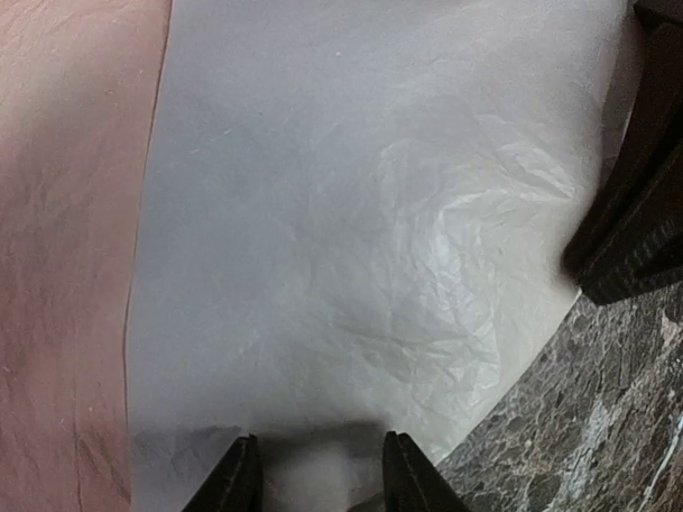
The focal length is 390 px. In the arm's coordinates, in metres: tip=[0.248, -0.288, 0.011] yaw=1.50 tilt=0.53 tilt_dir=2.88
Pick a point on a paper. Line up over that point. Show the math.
Paper: pixel (375, 165)
Where the gripper would land: (322, 448)
Gap right in the image ≈ 0.017 m
Gap up in the image ≈ 0.077 m
Image right, in the arm's axes = (cos(yaw), sin(yaw)) = (cos(1.50), sin(1.50)) = (0.071, 0.997)
Image up, in the arm's axes = (-sin(yaw), cos(yaw)) = (-0.997, 0.071)
Move = gap right × image right + gap up × image up = 0.017 × (0.071, 0.997) + 0.077 × (-0.997, 0.071) = (-0.076, 0.022) m
Target = tip + move = (0.248, -0.288) + (-0.076, 0.022) = (0.172, -0.266) m
Distance to move = √((-0.076)² + 0.022²) = 0.079 m
Lined up before the move (within 0.02 m)? 0.079 ≥ 0.02, so no
